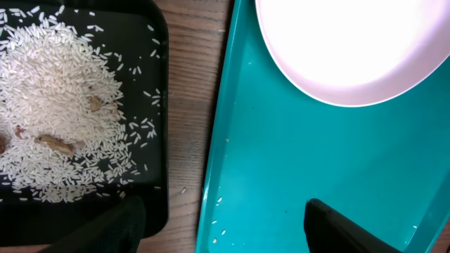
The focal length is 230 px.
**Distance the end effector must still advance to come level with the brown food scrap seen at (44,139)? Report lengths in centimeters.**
about 9.0 cm

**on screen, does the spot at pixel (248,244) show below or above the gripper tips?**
below

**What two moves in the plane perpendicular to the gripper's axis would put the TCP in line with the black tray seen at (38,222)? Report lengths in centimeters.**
left by 16.2 cm, down by 8.8 cm

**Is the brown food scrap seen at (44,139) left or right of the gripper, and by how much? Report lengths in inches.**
left by 5.8 in

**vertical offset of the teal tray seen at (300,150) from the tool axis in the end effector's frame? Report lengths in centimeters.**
down by 4.9 cm

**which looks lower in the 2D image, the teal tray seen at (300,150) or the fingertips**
the fingertips

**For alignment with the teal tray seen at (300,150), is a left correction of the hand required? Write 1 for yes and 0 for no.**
0

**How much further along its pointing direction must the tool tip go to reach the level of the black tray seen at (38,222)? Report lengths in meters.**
about 0.068 m

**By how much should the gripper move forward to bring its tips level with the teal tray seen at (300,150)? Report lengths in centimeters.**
about 12.5 cm

